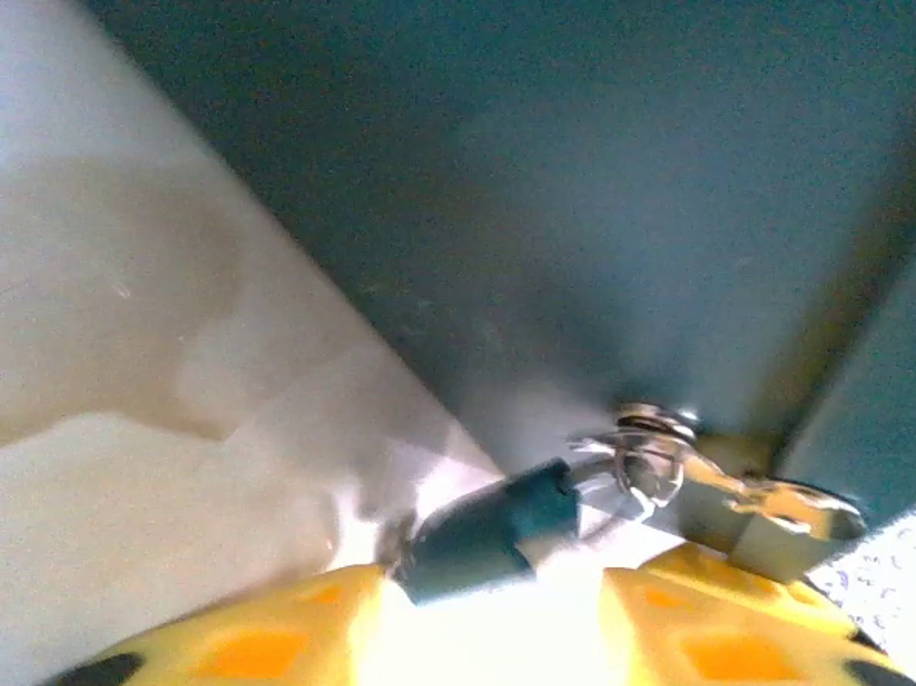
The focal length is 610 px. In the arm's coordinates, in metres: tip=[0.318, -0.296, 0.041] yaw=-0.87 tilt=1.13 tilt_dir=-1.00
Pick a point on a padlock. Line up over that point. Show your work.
Padlock: at (483, 534)
Where the gripper would land: (347, 538)
Gap right in the image ≈ 0.008 m
Gap up in the image ≈ 0.005 m
Image right, in the arm's axes = (cos(yaw), sin(yaw)) = (cos(-0.87), sin(-0.87)) = (0.645, -0.764)
Image up, in the arm's axes = (-sin(yaw), cos(yaw)) = (0.764, 0.645)
Move = gap right × image right + gap up × image up = 0.008 × (0.645, -0.764) + 0.005 × (0.764, 0.645) = (0.009, -0.003) m
Goal = tip + move = (0.318, -0.296) + (0.009, -0.003) = (0.327, -0.299) m
Distance to move = √(0.009² + (-0.003)²) = 0.009 m
Lined up already (within 0.02 m)? 0.009 < 0.02, so yes
